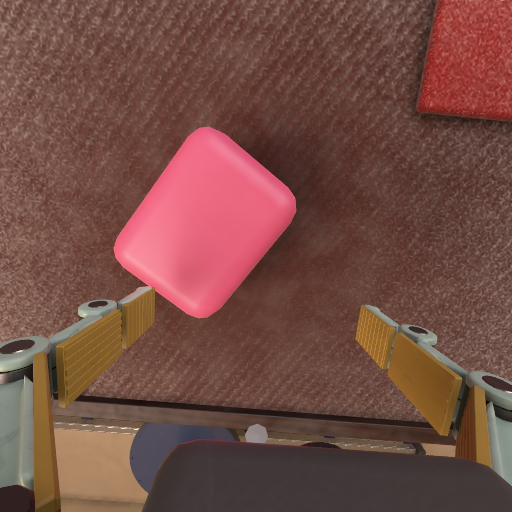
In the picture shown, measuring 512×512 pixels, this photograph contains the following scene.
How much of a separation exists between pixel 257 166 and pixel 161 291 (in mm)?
154

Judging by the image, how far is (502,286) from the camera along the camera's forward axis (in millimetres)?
347

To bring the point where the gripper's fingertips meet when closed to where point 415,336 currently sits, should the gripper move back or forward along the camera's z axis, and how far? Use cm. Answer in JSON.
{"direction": "back", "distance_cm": 5.4}

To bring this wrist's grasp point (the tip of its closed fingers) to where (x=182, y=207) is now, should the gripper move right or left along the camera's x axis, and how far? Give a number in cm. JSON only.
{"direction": "left", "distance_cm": 6.8}

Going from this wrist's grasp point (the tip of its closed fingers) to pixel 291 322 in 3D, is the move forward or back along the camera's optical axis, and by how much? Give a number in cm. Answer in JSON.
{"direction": "forward", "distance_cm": 15.7}

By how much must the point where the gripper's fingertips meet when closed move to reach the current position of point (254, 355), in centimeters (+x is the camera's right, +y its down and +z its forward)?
(-0.4, 10.9, 16.6)

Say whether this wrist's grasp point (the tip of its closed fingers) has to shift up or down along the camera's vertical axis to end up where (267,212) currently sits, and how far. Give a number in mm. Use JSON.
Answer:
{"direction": "up", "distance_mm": 90}

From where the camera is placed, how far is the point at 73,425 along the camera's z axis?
1219mm

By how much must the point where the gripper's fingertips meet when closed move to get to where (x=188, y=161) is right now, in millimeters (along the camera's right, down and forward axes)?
(-61, -134, 5)

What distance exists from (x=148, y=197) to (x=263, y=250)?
0.395 feet

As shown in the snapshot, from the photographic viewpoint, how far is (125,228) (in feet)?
0.728

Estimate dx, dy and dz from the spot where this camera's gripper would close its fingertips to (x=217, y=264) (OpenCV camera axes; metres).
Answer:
(-0.038, -0.042, 0.019)

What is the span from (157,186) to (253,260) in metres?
0.114

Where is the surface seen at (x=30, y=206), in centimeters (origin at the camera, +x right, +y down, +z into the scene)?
(-32.2, -7.1, 32.6)

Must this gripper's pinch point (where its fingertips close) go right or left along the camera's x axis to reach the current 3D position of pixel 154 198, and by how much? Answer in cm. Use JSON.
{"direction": "left", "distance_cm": 9.5}

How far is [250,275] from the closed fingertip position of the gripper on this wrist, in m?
0.146

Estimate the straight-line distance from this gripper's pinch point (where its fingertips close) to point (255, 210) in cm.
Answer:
9.2

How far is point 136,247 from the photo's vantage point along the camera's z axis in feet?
0.707

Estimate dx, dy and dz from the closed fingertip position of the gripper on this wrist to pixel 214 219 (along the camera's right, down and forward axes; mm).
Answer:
(-40, -84, 12)

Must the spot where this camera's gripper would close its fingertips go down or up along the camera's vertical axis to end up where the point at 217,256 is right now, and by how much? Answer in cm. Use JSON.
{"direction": "up", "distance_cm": 4.9}
